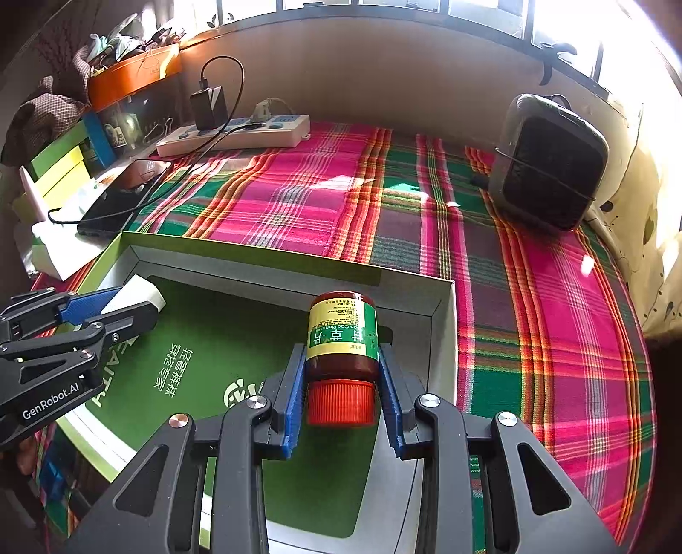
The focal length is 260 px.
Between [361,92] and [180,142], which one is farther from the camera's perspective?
[361,92]

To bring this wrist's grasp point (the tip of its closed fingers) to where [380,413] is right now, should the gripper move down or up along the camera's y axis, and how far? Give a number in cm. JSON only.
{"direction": "down", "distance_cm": 2.6}

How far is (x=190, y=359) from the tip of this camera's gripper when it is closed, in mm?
89

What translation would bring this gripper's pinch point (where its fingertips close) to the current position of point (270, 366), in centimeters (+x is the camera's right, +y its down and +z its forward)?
(-3.8, 0.7, 0.3)

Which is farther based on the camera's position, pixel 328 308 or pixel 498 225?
pixel 498 225

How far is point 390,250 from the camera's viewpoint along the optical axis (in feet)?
0.621

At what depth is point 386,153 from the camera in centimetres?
29.2

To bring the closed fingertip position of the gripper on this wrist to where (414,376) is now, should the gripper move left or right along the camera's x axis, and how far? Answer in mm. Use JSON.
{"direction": "right", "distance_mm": 27}

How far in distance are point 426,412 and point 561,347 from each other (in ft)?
0.495

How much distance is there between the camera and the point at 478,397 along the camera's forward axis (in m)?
0.123

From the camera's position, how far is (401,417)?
7.0 centimetres

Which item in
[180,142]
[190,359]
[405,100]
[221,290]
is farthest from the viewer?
[405,100]

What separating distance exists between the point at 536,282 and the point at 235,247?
0.226m

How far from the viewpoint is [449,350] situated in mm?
109

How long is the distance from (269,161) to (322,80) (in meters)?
0.220

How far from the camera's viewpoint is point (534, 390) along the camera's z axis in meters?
0.121

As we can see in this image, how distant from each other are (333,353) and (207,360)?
0.083 metres

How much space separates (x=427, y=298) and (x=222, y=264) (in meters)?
0.123

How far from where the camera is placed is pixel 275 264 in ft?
0.464

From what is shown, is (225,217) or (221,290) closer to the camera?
(221,290)

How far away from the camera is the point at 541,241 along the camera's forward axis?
0.206 metres

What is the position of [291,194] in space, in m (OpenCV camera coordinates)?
(-0.044, -0.084, 0.229)

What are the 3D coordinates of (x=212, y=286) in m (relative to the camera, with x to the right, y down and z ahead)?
(-0.085, 0.000, 0.162)

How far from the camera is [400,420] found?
70mm

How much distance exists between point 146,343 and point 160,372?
1.03 inches

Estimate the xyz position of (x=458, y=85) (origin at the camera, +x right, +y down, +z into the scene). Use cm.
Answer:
(18.3, -30.9, 28.3)

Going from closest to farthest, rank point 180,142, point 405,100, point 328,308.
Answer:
1. point 328,308
2. point 180,142
3. point 405,100
